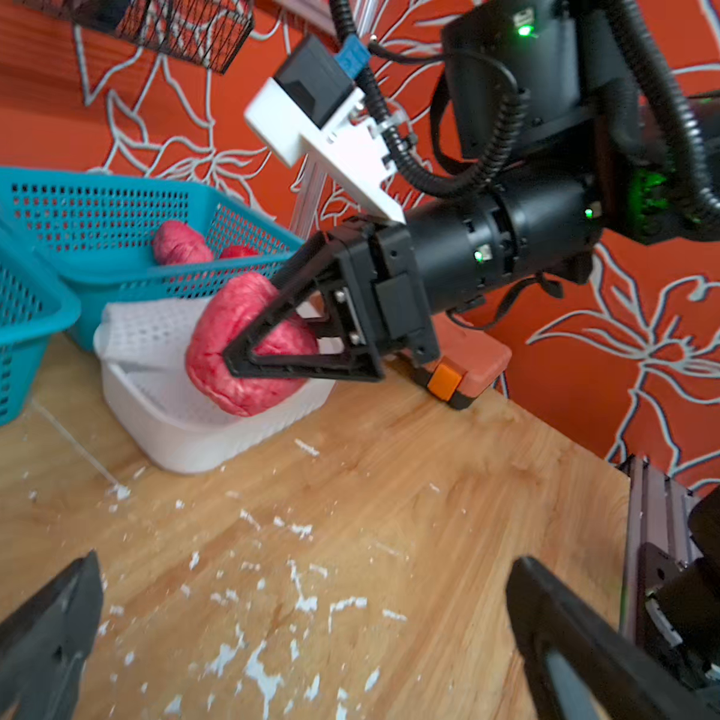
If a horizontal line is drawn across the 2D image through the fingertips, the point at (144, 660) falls below it.
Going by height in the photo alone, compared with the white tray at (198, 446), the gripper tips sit lower.
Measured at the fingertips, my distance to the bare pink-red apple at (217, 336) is 14.9cm.
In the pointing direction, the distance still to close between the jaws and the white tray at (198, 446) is 18.3cm.
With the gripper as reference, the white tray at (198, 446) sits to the left.
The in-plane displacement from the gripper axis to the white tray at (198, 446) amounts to 8.4cm left and 11.6cm down.
